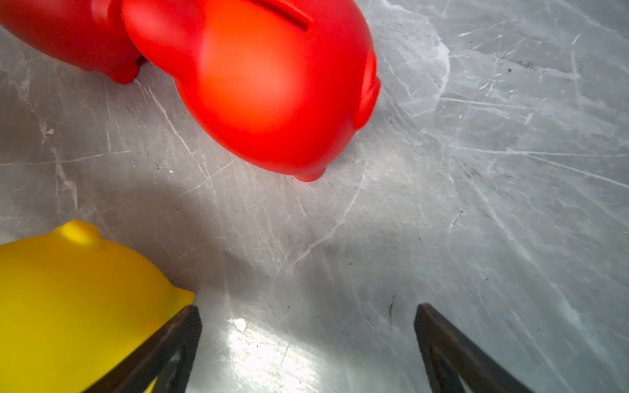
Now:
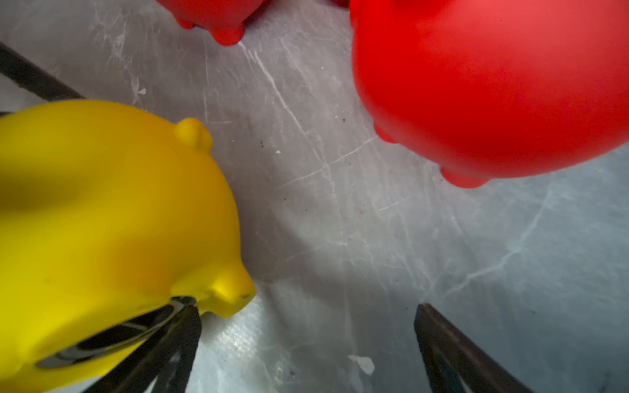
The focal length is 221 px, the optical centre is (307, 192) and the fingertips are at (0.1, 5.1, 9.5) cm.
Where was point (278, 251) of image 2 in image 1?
[174, 251]
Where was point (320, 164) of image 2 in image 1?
[204, 177]
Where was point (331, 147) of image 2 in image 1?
[212, 163]
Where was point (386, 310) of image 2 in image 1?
[254, 281]
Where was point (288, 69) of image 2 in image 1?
[177, 100]
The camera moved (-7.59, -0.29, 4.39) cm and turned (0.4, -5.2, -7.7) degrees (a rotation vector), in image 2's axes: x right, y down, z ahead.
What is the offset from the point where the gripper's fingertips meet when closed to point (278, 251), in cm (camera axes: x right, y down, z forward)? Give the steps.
Same point in image 1: (174, 251)
Lens distortion: small
Without the rotation = (174, 251) rotated by (-0.4, 5.2, 7.7) degrees = (193, 234)
Parallax in x = 193 - 278 = -85 px
Pixels from centre = 193 - 307 = -114 px
Depth = (focal length * move right - pixels from centre * move ahead) / parallax = (221 * (-7.59) - (-114) * 4.39) / (-85) = (-1677.39 - (-500.46)) / (-85) = -1176.93 / (-85) = 13.8 cm
Right of the camera: about -1.8 cm
Down from the camera: about 3.5 cm
Offset = (right, down, depth) - fingertips = (-1.8, 3.5, 13.8) - (0.1, 5.1, 9.5) = (-1.9, -1.6, 4.3) cm
Between the fingers? no
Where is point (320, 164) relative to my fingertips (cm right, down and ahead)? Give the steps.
Same point in image 1: (204, 177)
Lens distortion: small
Without the rotation = (204, 177) rotated by (-0.4, 5.2, 7.7) degrees = (230, 167)
Parallax in x = 230 - 320 = -90 px
Pixels from centre = 230 - 307 = -77 px
Depth = (focal length * move right - pixels from centre * move ahead) / parallax = (221 * (-7.59) - (-77) * 4.39) / (-90) = (-1677.39 - (-338.03)) / (-90) = -1339.36 / (-90) = 14.9 cm
Right of the camera = (x - centre x) * depth / focal length = (320 - 307) * 14.9 / 221 = 0.9 cm
Down from the camera = (y - centre y) * depth / focal length = (164 - 192) * 14.9 / 221 = -1.9 cm
Offset = (right, down, depth) - fingertips = (0.9, -1.9, 14.9) - (0.1, 5.1, 9.5) = (0.8, -7.0, 5.4) cm
Between the fingers? no
